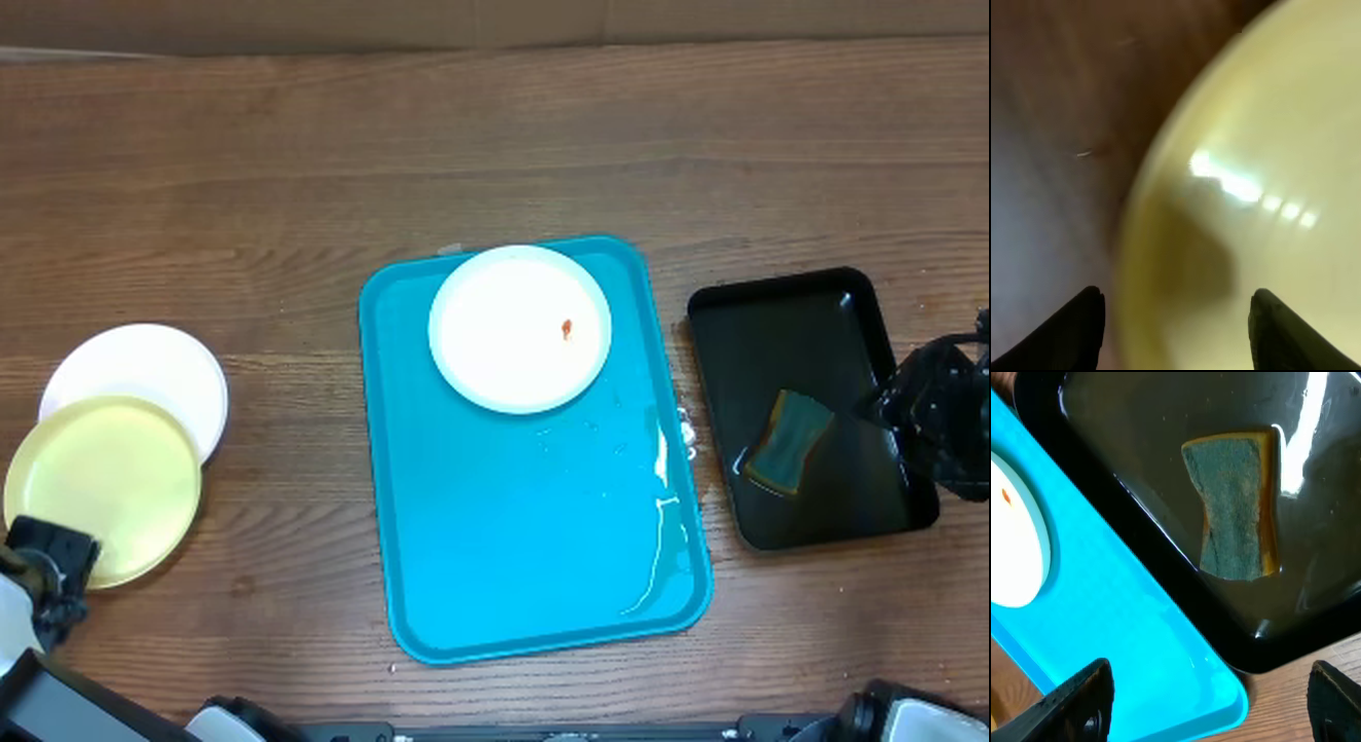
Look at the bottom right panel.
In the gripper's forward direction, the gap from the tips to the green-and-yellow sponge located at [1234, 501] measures 13.5 centimetres.
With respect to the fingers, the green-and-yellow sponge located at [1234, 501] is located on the right.
